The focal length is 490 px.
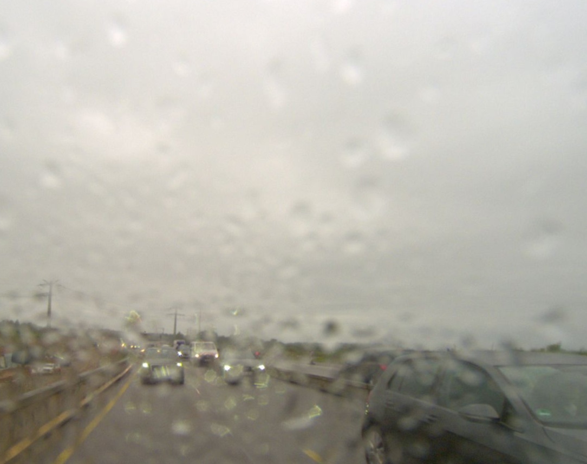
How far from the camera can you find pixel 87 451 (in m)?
6.63

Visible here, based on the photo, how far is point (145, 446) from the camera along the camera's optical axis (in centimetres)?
712

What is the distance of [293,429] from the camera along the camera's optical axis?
9337 millimetres

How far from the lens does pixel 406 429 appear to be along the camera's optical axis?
4.93 m

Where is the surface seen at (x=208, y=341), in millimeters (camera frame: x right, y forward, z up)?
(-6490, 36984, -8145)

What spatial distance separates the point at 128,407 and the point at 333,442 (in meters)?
6.13

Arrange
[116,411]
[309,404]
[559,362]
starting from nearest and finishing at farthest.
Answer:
[116,411] < [309,404] < [559,362]

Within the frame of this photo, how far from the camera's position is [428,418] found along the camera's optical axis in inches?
174

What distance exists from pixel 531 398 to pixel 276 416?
6.52 metres

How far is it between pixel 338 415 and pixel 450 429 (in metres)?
7.65

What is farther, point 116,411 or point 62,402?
point 116,411

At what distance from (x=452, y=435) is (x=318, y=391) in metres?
13.2

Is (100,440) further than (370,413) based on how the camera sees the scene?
Yes

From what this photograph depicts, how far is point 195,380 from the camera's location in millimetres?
21182

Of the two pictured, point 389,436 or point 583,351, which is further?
point 583,351

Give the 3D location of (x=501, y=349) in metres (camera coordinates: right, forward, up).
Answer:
(14.55, 39.93, -8.78)

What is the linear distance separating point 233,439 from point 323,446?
1550 millimetres

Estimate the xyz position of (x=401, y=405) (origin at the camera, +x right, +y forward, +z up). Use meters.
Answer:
(1.25, 6.10, -2.05)

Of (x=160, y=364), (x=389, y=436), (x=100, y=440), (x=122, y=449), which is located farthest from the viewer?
(x=160, y=364)

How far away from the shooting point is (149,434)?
8179 millimetres

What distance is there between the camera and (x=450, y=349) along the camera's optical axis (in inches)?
1659

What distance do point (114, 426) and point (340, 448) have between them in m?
4.42

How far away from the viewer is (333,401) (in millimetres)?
14404
